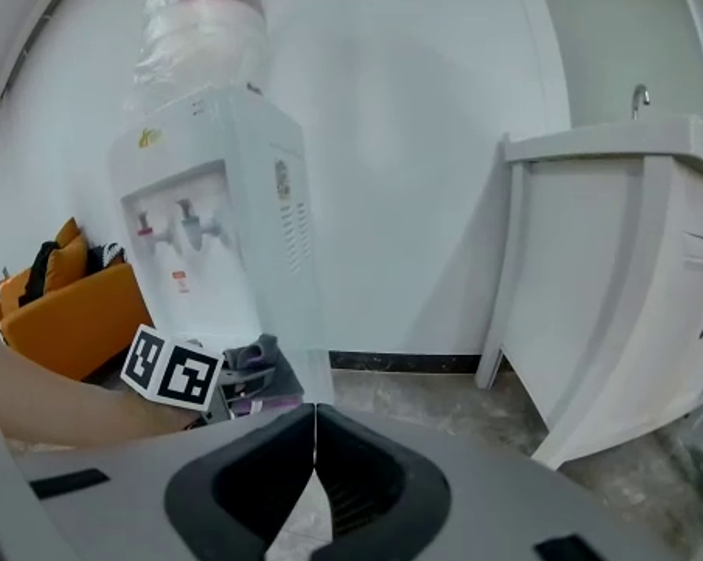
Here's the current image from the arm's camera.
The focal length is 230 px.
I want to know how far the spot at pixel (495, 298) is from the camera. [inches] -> 28.2 in.
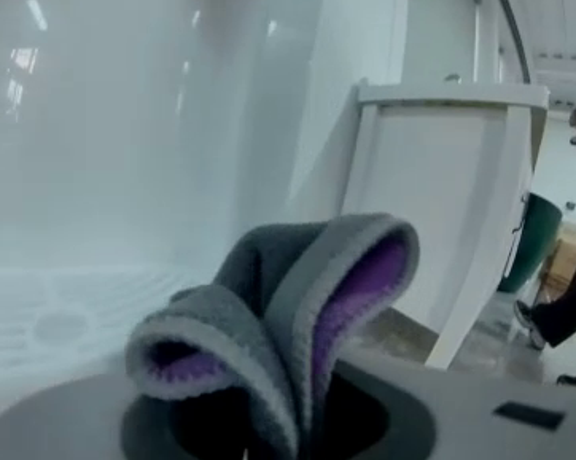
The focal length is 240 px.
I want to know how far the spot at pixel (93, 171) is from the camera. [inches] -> 13.9 in.
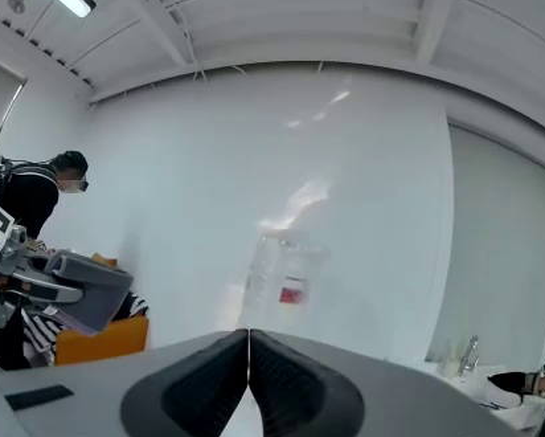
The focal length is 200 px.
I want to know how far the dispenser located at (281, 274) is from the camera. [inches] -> 28.6 in.
